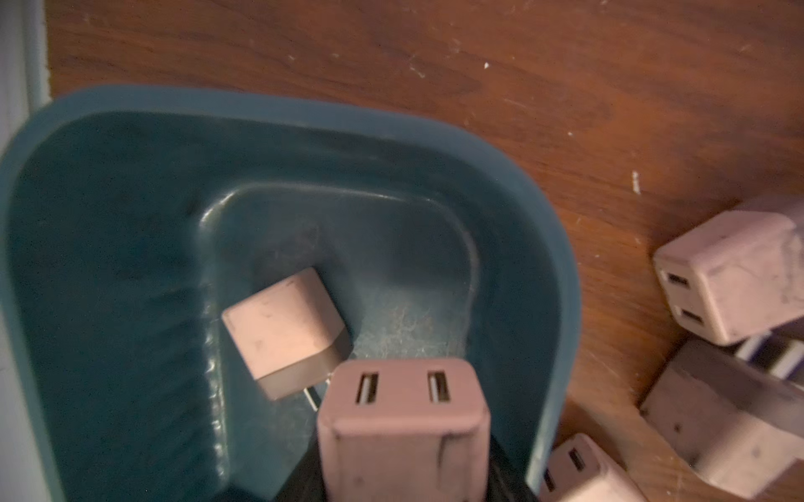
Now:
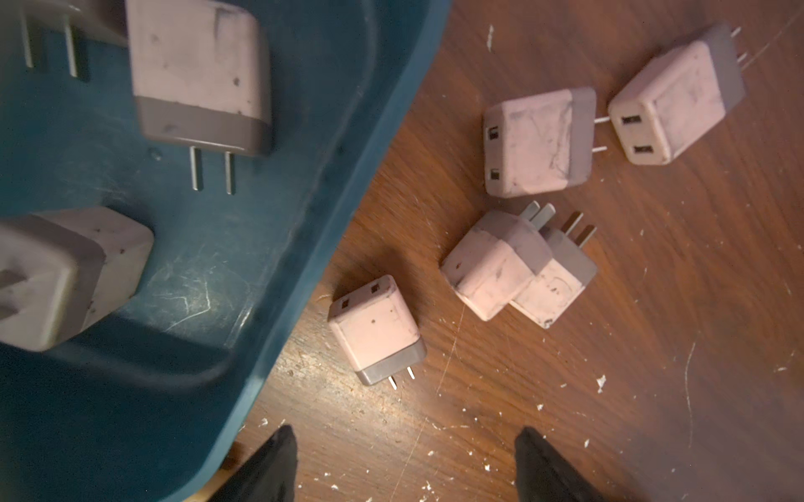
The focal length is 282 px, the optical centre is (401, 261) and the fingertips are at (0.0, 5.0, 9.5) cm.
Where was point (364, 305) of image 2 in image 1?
[578, 491]
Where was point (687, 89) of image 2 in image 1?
out of view
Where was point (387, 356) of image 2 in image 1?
out of view
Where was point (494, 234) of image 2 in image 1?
[726, 397]
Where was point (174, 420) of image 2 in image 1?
out of view
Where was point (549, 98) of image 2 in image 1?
[757, 236]
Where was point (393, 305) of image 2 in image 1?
[610, 484]
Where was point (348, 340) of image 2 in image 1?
out of view
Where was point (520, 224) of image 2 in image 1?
[772, 392]
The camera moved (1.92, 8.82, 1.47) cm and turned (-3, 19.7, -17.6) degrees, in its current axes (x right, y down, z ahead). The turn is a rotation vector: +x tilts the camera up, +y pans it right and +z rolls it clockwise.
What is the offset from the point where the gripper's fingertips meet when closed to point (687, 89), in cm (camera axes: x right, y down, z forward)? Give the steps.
Same point in image 1: out of view, so can't triangulate
Depth ≈ 13.4 cm
Right of the camera ≈ 13.6 cm
Down from the camera ≈ -7.7 cm
From the fingertips = (right, down, depth) − fingertips = (13.6, -7.7, 13.4) − (0.0, 5.0, 9.5) = (13.6, -12.7, 3.9) cm
Would closing now pinch that exact spot? no
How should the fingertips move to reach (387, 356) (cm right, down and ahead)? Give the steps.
Same point in image 1: out of view, so can't triangulate
Depth ≈ 15.2 cm
Right of the camera ≈ -0.8 cm
Down from the camera ≈ 4.8 cm
From the fingertips = (right, down, depth) − fingertips = (-0.8, 4.8, 15.2) − (0.0, 5.0, 9.5) = (-0.8, -0.2, 5.7) cm
Would closing now pinch that exact spot? no
